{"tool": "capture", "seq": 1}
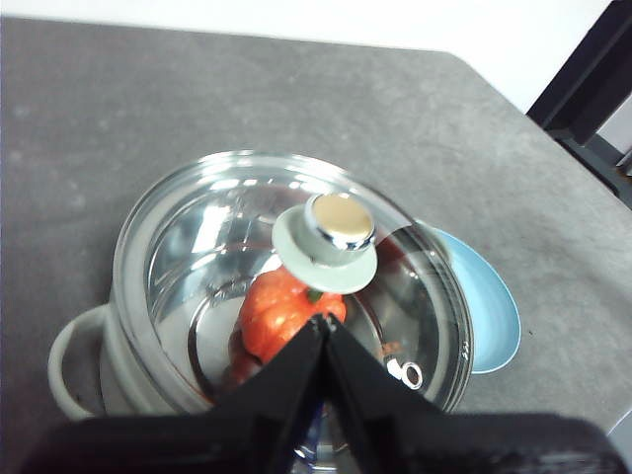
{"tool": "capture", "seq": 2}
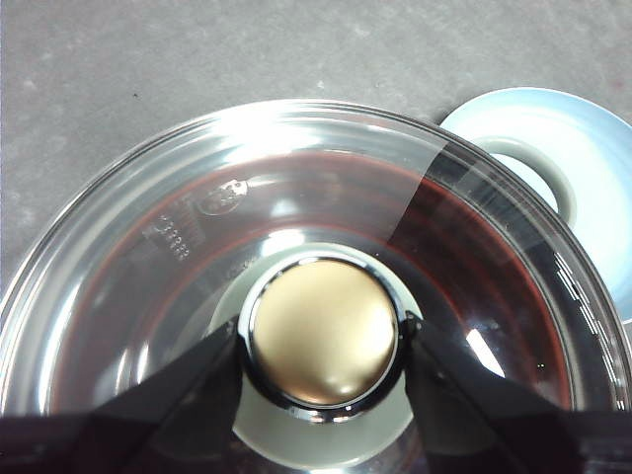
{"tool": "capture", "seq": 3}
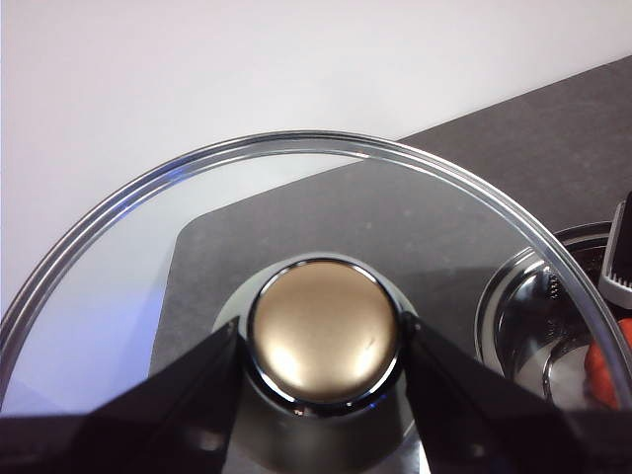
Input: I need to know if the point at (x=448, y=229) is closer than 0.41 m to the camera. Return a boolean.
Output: False
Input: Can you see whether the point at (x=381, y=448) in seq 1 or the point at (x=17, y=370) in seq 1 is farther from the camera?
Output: The point at (x=17, y=370) in seq 1
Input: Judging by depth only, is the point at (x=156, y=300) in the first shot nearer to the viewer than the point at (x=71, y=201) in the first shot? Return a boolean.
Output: True
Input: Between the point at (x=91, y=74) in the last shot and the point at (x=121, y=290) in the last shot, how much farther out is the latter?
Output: 0.235 m
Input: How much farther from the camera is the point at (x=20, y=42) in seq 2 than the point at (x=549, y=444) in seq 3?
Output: 0.340 m
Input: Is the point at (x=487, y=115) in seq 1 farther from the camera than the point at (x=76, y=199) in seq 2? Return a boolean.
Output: True
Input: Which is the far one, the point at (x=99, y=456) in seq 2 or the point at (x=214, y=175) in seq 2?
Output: The point at (x=214, y=175) in seq 2
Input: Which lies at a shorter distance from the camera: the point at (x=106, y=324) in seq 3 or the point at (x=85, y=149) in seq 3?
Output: The point at (x=85, y=149) in seq 3
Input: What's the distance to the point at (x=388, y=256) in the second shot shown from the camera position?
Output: 0.241 m
